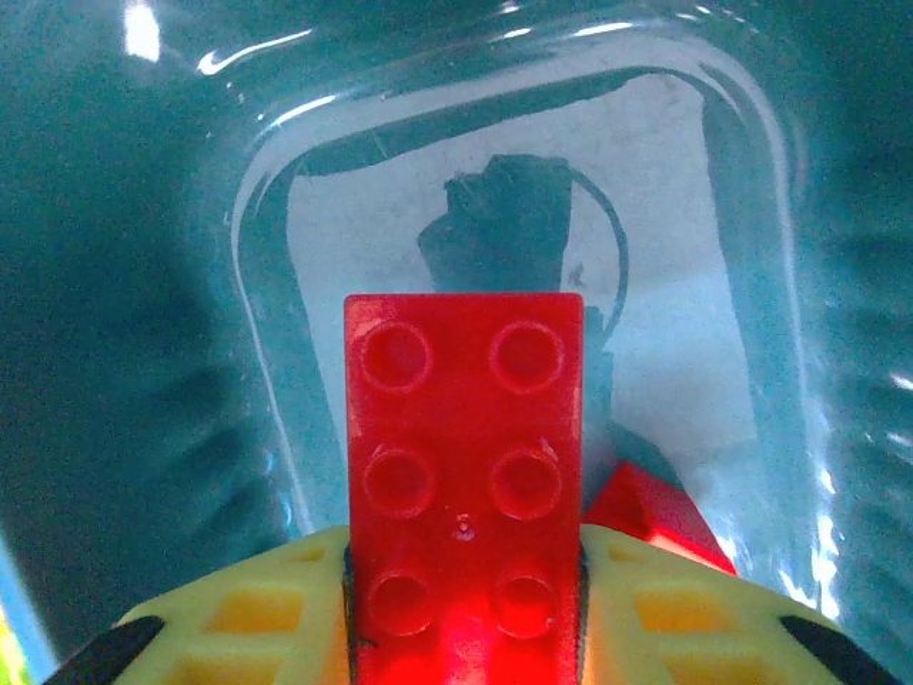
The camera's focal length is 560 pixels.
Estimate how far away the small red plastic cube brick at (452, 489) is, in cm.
7.3
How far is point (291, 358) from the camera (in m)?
0.141
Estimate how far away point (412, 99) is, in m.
0.125
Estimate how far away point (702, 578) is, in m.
0.070
